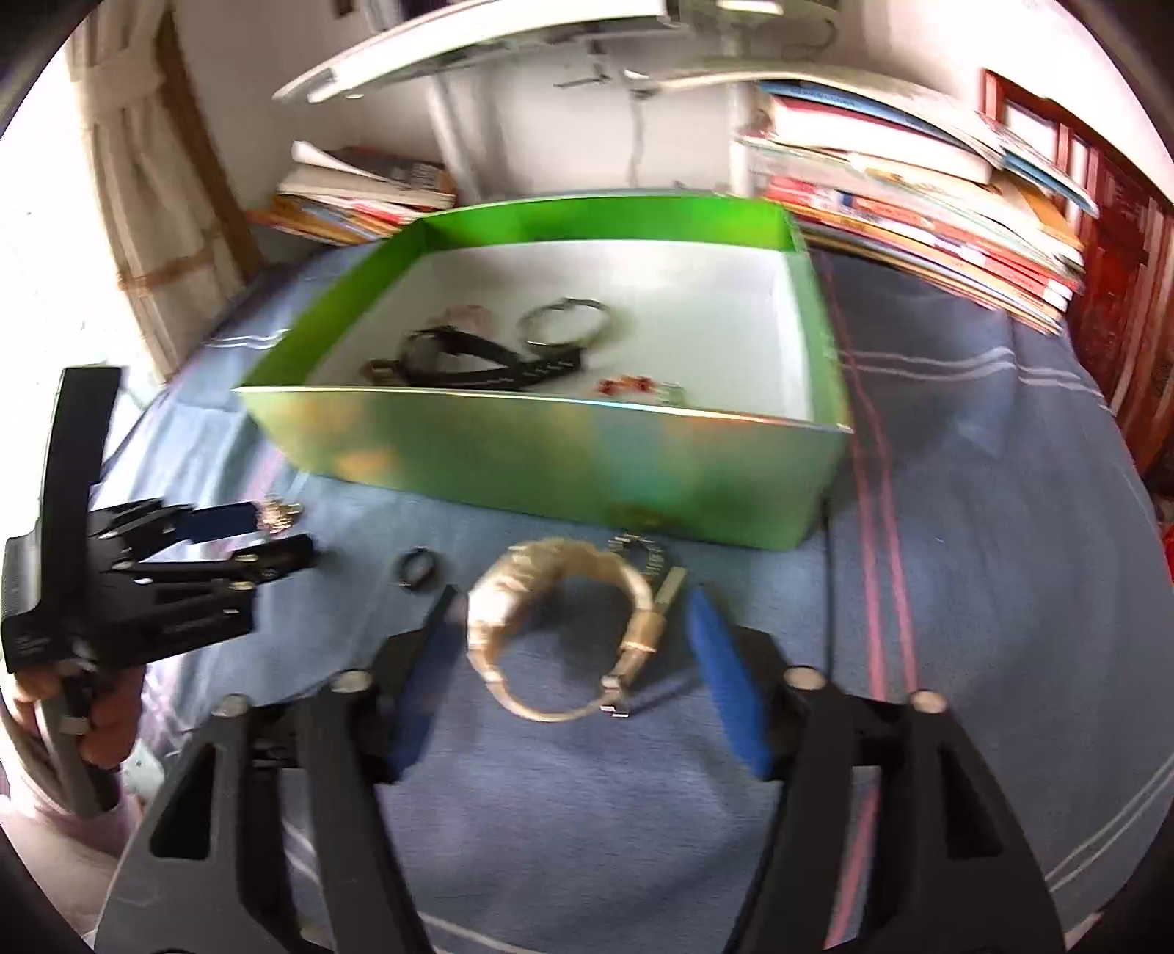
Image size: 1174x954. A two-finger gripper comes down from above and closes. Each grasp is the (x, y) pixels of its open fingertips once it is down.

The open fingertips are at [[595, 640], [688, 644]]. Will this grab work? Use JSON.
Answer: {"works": true}

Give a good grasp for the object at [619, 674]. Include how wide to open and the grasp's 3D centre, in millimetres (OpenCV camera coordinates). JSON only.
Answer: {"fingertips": [[594, 643], [688, 658]], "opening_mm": 34, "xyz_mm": [22, 62, 152]}

